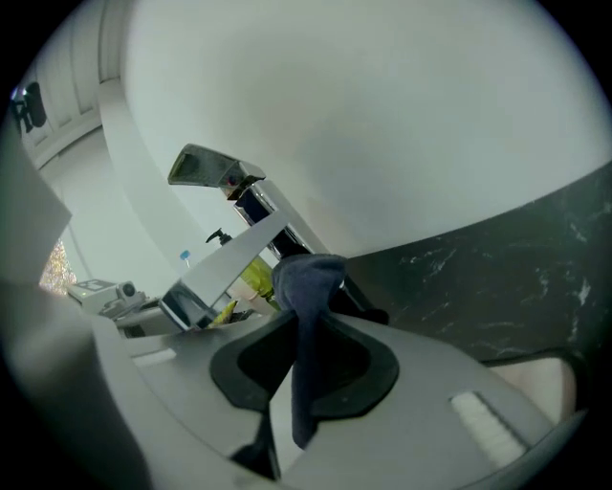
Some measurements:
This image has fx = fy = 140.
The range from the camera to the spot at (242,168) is 0.122 metres.
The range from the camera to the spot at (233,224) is 0.367 metres.
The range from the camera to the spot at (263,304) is 0.295 metres.
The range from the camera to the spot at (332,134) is 0.122 metres.
